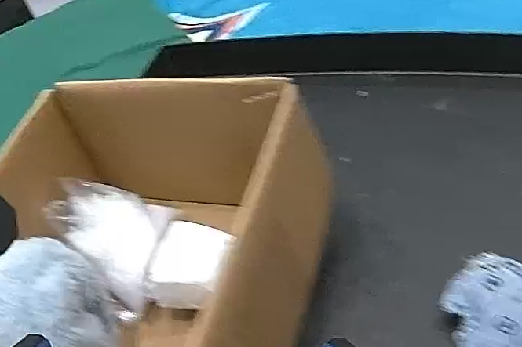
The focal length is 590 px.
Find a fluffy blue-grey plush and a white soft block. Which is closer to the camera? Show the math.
Fluffy blue-grey plush: pixel (35, 309), depth ≈ 25.0 cm
White soft block: pixel (192, 262), depth ≈ 30.3 cm
Comparison: 25.0 < 30.3
Closer to the camera: fluffy blue-grey plush
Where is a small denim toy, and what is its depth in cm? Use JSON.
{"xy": [514, 316], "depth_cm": 24.2}
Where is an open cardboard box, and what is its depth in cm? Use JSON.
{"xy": [286, 191], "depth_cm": 25.7}
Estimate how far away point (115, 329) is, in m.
0.298
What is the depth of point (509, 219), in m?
0.296
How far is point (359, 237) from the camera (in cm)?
32.8
